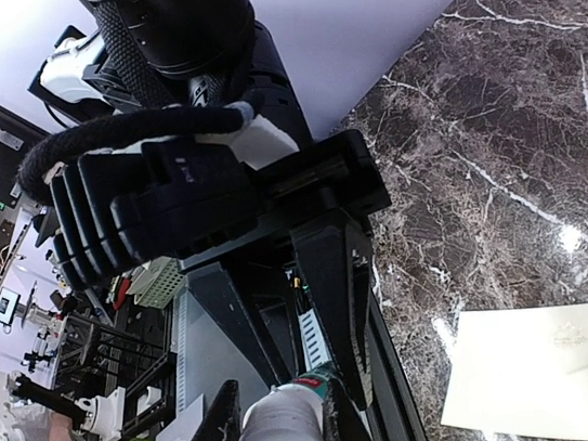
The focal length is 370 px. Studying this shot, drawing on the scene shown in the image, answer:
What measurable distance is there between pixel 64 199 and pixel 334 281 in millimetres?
91

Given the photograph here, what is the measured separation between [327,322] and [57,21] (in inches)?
26.17

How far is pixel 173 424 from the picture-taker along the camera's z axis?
63.8 cm

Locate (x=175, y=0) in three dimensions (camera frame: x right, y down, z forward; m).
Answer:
(-0.044, -0.082, 0.118)

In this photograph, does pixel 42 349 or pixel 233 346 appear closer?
pixel 233 346

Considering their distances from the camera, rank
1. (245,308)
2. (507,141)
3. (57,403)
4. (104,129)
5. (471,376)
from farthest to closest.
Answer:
(57,403) > (507,141) > (471,376) > (245,308) > (104,129)

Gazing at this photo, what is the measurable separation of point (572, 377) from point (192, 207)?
0.306 m

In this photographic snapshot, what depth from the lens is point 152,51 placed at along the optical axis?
0.135 meters

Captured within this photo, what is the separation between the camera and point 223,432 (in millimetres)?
68

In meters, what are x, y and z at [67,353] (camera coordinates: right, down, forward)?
(-1.881, 1.137, 2.577)

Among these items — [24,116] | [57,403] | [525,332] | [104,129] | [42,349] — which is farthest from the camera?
[42,349]

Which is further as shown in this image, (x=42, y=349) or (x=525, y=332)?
(x=42, y=349)

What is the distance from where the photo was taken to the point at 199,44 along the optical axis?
0.140m

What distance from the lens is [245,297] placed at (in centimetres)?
14.0

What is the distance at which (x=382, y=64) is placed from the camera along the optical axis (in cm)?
63.1

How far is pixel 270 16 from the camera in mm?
552

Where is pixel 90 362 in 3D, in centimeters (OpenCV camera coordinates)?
(-143.7, 102.6, 224.2)

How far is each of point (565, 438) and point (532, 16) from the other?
19.44 inches

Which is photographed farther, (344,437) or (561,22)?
(561,22)

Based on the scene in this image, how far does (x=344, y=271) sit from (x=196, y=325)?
690 mm

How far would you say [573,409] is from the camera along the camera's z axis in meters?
0.205

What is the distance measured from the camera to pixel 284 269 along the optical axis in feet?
0.569

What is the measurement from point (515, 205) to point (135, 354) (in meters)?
3.041
